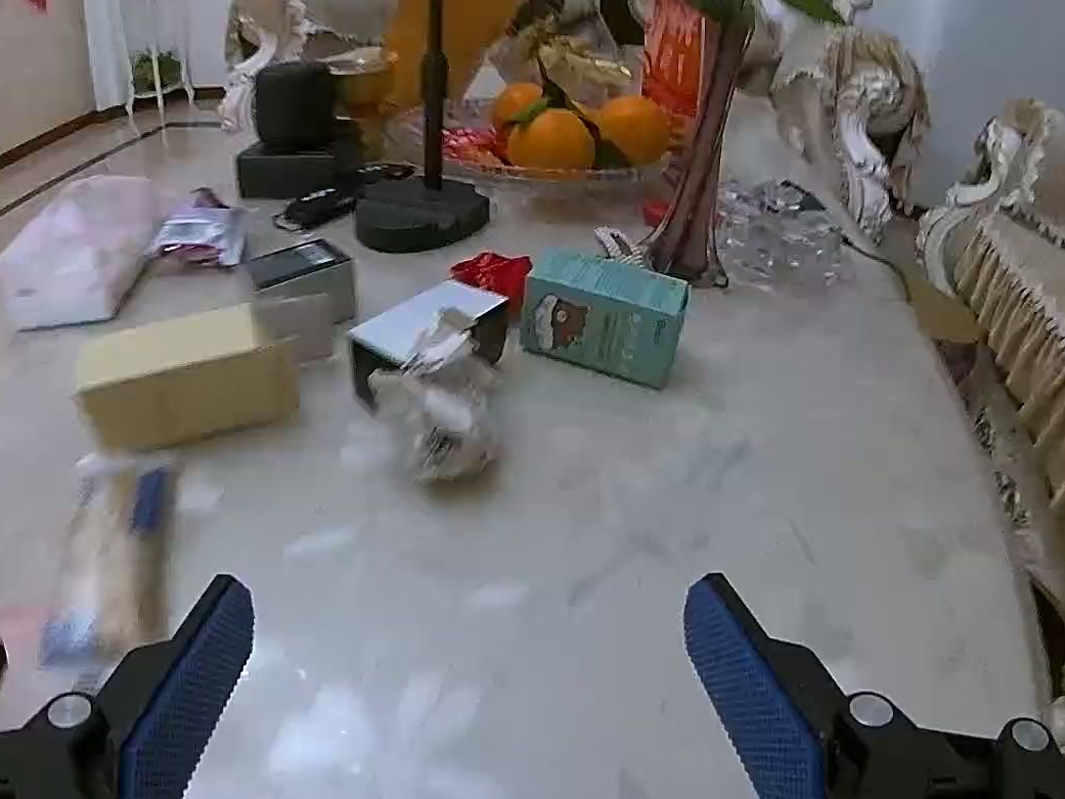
The breadth of the teal carton located at (596, 313) is about 0.087m.
The distance from the camera to the teal carton located at (596, 313) is 0.331m.
